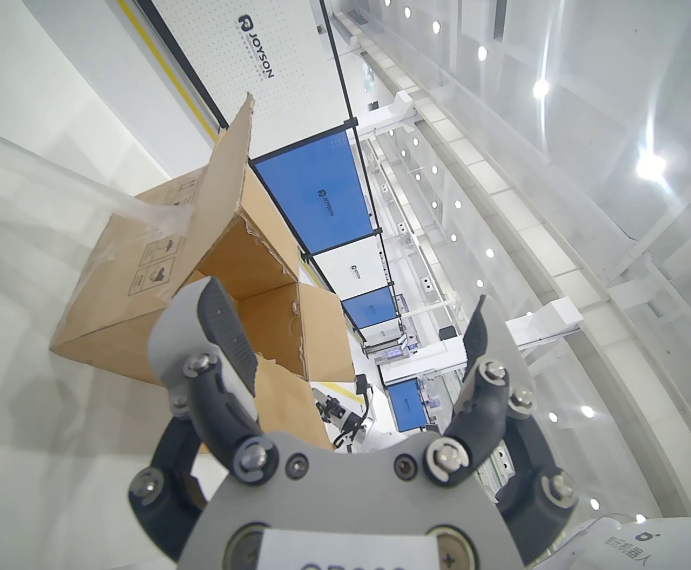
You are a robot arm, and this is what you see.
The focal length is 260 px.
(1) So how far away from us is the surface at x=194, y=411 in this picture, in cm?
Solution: 7.1 centimeters
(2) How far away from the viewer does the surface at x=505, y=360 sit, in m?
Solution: 0.088 meters
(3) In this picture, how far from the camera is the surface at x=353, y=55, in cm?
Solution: 705.4 centimeters
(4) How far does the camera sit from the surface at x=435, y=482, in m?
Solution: 0.057 meters
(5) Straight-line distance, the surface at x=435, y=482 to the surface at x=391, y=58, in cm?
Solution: 958.0 centimeters
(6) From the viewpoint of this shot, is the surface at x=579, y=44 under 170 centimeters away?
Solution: no
